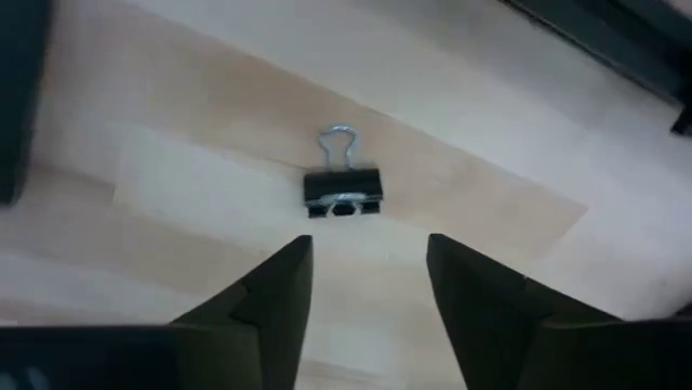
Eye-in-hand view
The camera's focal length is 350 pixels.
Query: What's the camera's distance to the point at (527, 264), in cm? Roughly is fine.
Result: 19
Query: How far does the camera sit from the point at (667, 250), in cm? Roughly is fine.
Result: 18
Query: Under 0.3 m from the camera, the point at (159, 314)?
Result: Yep
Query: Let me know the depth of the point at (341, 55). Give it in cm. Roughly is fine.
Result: 12
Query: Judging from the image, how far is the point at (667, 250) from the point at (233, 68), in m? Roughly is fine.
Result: 0.23
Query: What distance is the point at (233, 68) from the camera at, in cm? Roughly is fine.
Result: 12
